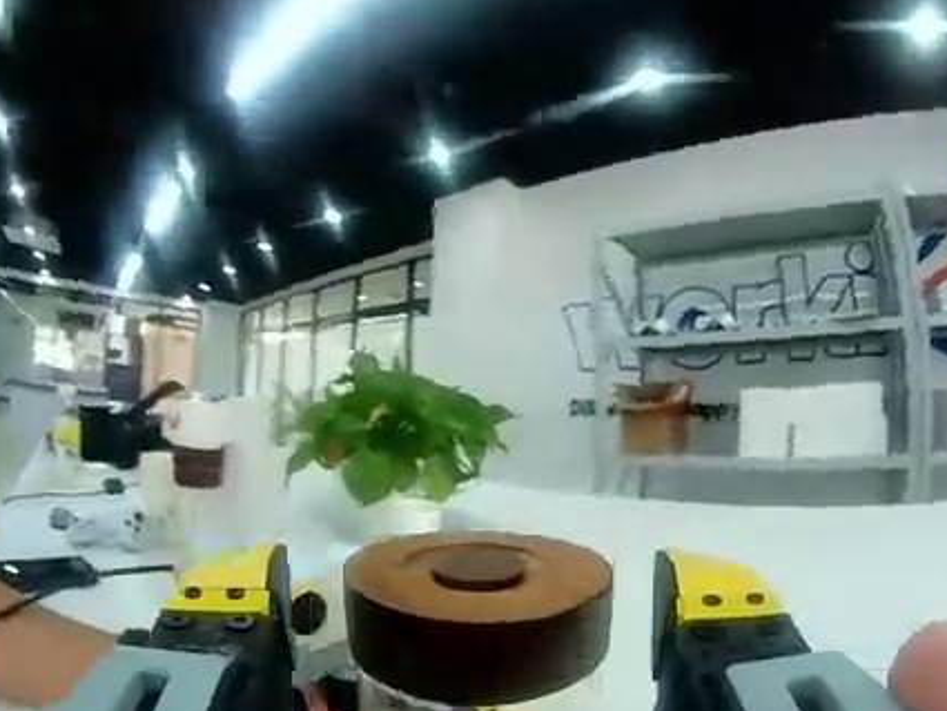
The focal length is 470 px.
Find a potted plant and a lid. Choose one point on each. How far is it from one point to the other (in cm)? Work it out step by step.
Potted plant: at (404, 437), depth: about 68.2 cm
Lid: at (486, 616), depth: about 8.4 cm
Offset in the image plane: about 16.0 cm
Depth offset = 68.2 - 8.4 = 59.8 cm
Straight-line distance = sqrt(offset in the image plane^2 + depth offset^2) = sqrt(16.0^2 + 59.8^2) = 61.9 cm
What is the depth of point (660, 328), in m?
2.068
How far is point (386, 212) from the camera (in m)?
4.266
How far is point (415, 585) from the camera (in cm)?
9.5
